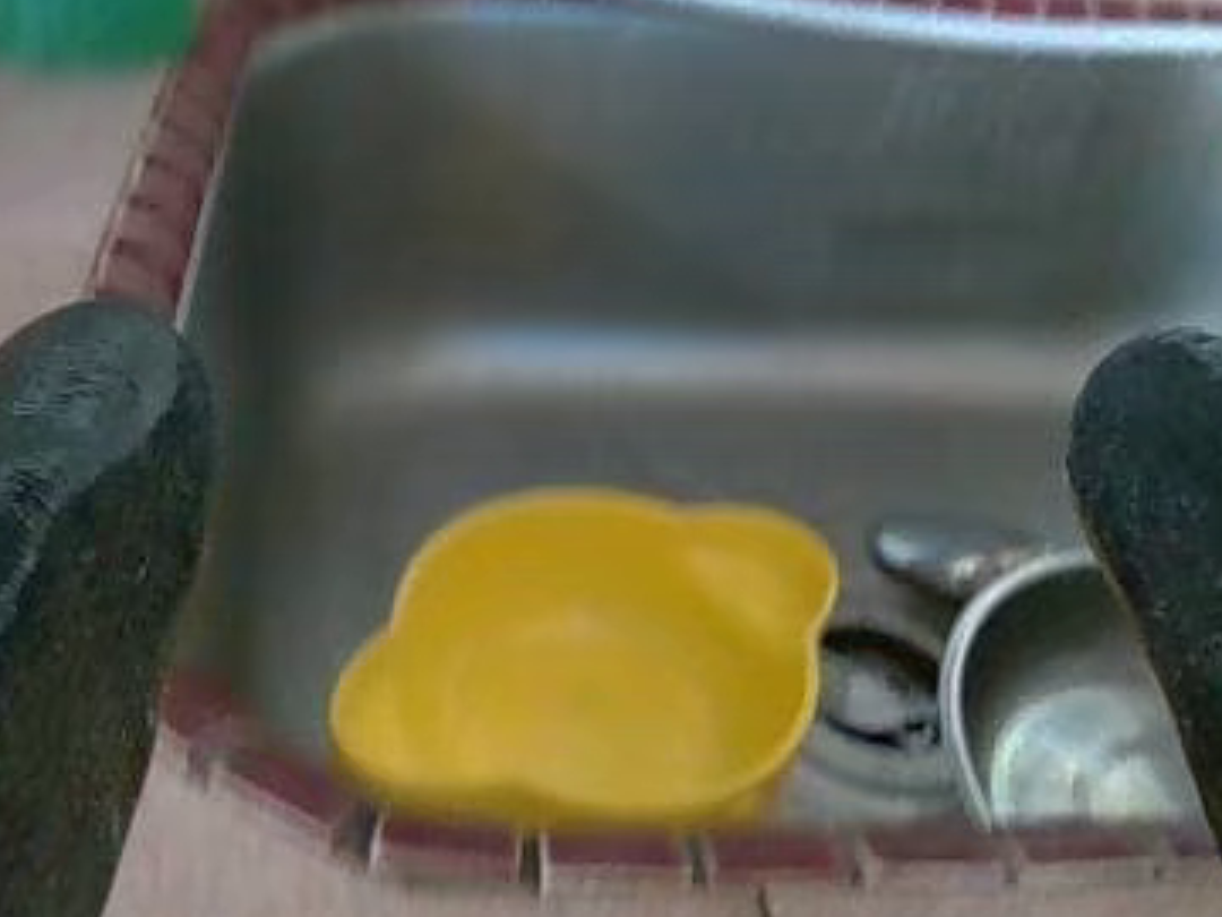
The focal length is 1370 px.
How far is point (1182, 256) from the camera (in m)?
0.505
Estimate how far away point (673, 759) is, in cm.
34.9
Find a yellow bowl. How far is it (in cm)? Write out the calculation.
Pixel: (575, 663)
Edge pixels: (373, 637), (818, 688)
Size in pixels = sqrt((818 - 373)^2 + (688 - 637)^2) = 448 px
Physical size: about 11.0 cm
Depth = focal length * physical size / size in pixels = 1370 * 11.0 / 448 = 33.6 cm
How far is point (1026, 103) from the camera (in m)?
0.475
